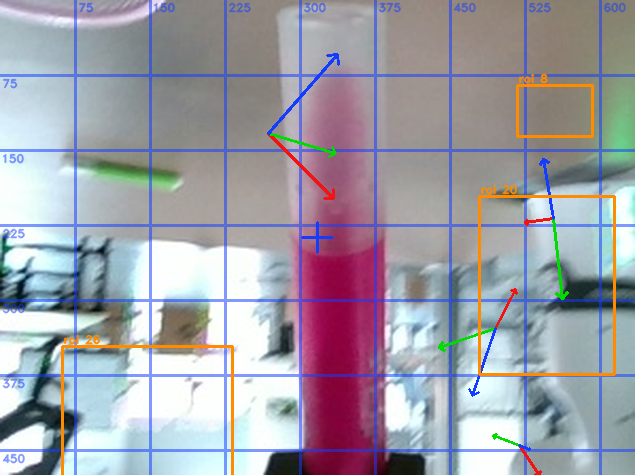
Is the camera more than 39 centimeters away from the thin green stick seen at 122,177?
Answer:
Yes
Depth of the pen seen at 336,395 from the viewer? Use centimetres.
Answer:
13.8 centimeters
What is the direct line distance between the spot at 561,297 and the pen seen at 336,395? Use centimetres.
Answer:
80.5 centimeters
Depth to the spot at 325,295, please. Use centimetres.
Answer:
13.1 centimeters
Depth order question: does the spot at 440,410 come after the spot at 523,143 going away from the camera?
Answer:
Yes
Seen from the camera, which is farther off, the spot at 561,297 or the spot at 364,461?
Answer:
The spot at 561,297
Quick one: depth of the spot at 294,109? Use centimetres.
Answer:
12.3 centimeters
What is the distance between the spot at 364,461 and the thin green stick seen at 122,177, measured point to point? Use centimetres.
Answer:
86.2 centimeters
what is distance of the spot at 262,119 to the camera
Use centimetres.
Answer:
76.2 centimeters
